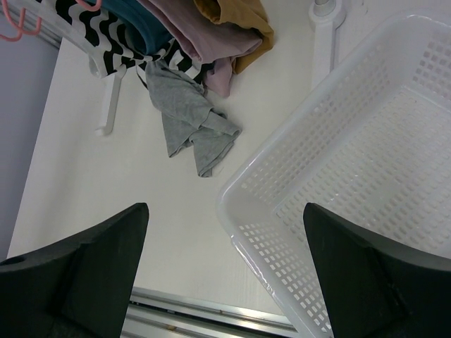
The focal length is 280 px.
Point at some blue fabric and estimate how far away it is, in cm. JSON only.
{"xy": [148, 34], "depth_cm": 42.1}
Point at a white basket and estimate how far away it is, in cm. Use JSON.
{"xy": [362, 151], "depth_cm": 39.5}
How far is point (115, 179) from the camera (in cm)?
61.5
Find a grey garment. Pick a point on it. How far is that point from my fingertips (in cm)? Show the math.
Where the fingertips would meet: at (225, 208), depth ≈ 14.9 cm
Grey garment: at (193, 122), depth ≈ 51.2 cm
Forward = object depth - fingertip depth = 51.2 - 14.9 = 36.3 cm
Right of the fingertips ≈ -6.3 cm
Down from the fingertips ≈ -11.1 cm
Distance = √(forward² + right² + down²) = √(36.3² + (-6.3)² + (-11.1)²) = 38.5 cm
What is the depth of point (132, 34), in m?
0.426
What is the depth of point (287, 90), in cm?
47.9
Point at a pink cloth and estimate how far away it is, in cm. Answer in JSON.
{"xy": [208, 42], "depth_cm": 39.7}
